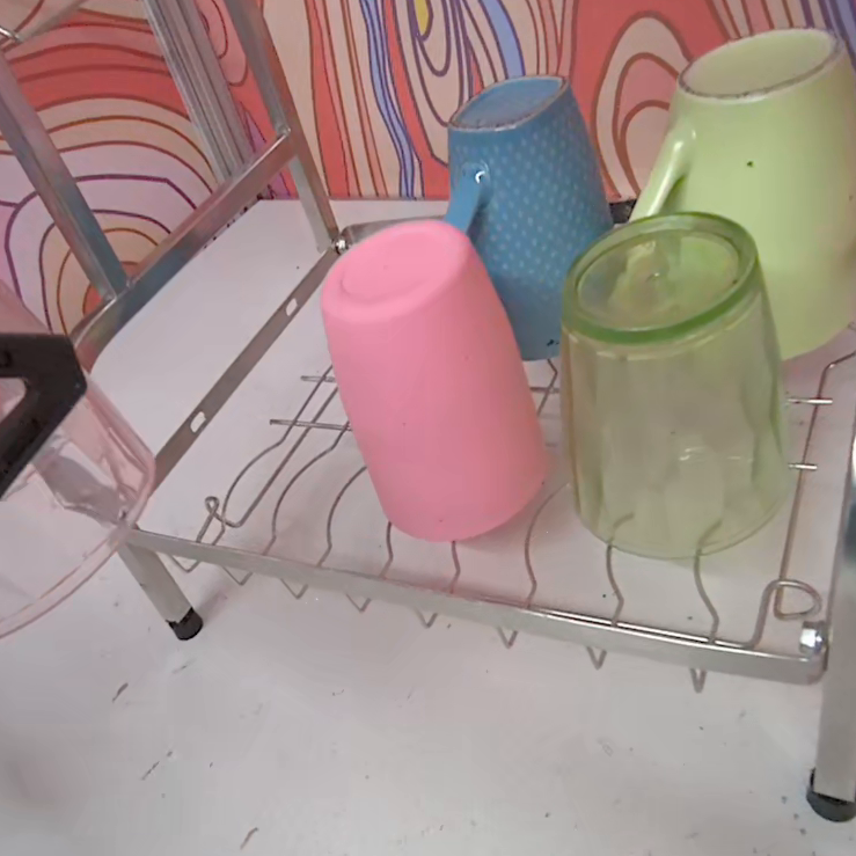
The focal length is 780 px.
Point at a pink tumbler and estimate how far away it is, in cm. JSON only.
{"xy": [437, 396], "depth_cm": 28.6}
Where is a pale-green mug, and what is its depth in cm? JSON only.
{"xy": [761, 160], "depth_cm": 28.8}
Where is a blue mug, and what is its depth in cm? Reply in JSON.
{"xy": [529, 203], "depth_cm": 34.5}
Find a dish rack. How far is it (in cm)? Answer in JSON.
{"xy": [282, 503], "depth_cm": 47.2}
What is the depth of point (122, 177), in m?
0.761
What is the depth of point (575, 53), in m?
0.568
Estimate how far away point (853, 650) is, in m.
0.208
